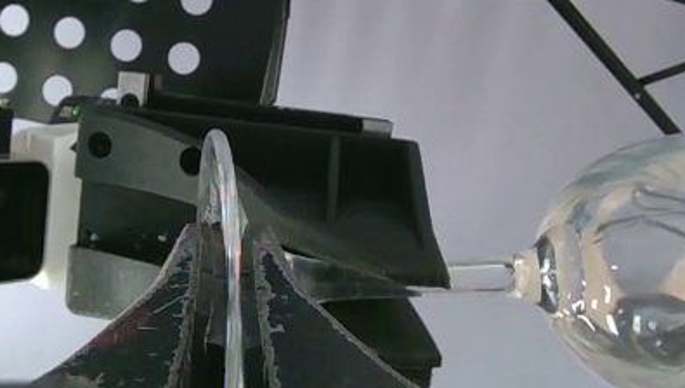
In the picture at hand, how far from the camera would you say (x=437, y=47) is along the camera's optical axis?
0.779 metres

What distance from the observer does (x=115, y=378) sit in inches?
2.92

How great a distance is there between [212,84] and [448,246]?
38.6 centimetres

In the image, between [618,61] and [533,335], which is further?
[533,335]

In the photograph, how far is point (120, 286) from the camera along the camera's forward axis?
22.0 centimetres

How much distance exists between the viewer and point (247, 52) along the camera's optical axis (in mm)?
514

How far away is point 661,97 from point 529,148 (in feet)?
0.459

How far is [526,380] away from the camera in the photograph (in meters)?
0.854

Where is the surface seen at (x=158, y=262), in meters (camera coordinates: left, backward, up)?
(0.055, -0.220, -0.020)

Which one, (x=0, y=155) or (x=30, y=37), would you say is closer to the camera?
(x=0, y=155)

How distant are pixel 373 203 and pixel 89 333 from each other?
0.661 meters

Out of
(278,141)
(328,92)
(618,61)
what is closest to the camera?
(278,141)

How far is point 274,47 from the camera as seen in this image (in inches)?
20.05

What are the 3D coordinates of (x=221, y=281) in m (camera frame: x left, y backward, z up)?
(0.017, -0.107, -0.012)

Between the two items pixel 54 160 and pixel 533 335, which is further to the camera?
pixel 533 335

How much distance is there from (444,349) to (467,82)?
0.288 metres

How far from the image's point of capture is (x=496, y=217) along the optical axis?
0.818 m

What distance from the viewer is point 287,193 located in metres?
0.206

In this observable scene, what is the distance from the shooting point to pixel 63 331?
2.586ft

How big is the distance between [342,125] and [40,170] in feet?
0.337

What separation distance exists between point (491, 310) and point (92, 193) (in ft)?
2.179

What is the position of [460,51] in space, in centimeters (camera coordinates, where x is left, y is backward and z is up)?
(-11.9, -78.1, 14.8)

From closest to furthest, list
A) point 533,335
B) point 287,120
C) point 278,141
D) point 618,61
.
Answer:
point 278,141 → point 287,120 → point 618,61 → point 533,335
